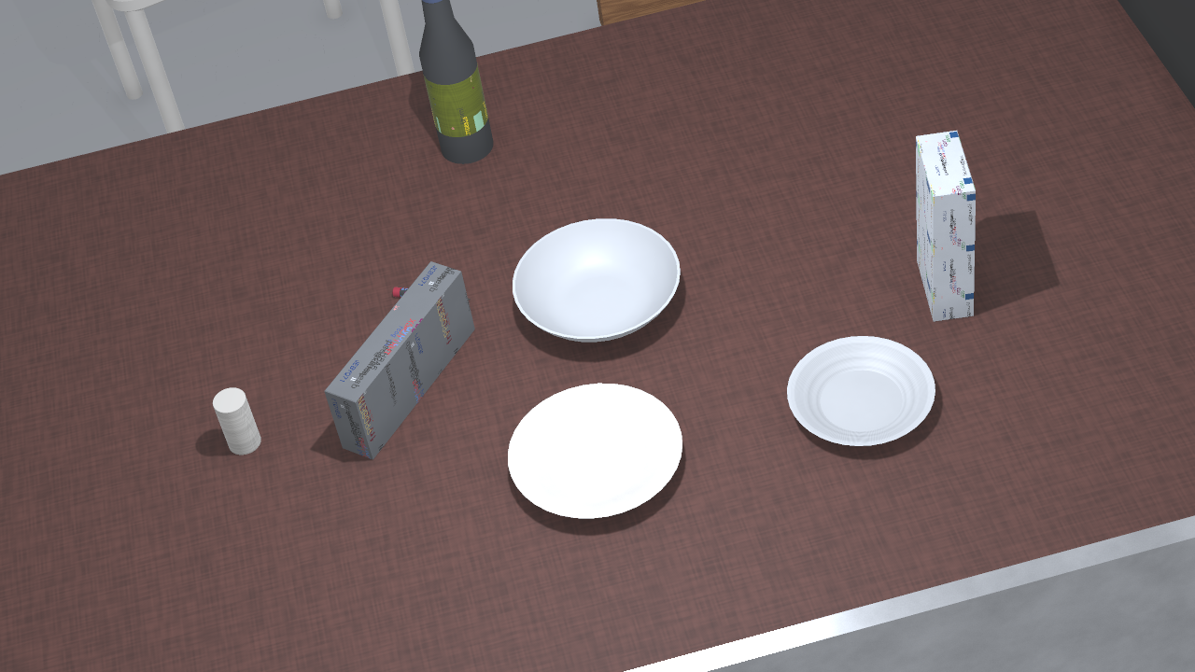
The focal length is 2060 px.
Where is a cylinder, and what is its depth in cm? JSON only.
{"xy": [236, 421], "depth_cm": 201.7}
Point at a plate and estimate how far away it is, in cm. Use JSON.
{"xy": [861, 390], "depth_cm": 200.8}
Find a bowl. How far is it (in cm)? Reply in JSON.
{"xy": [596, 279], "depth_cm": 215.6}
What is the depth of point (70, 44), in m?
3.708
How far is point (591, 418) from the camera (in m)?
2.021
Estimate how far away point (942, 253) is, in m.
1.995
